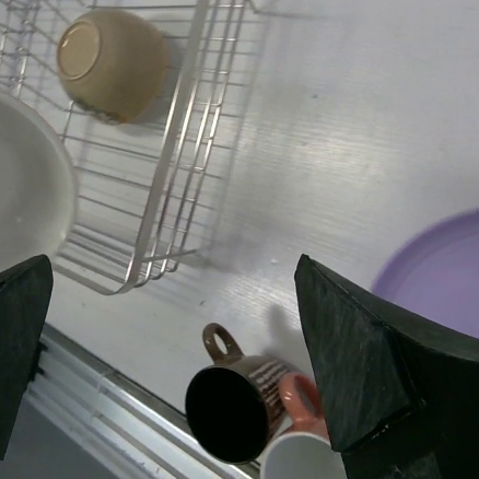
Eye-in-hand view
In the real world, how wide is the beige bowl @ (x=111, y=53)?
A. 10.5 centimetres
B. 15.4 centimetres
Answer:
A
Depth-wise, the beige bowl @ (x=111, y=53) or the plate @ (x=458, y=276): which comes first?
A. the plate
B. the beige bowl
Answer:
A
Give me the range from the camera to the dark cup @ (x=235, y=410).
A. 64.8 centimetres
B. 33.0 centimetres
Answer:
B
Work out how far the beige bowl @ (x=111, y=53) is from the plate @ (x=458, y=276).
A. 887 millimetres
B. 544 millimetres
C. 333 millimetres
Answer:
C
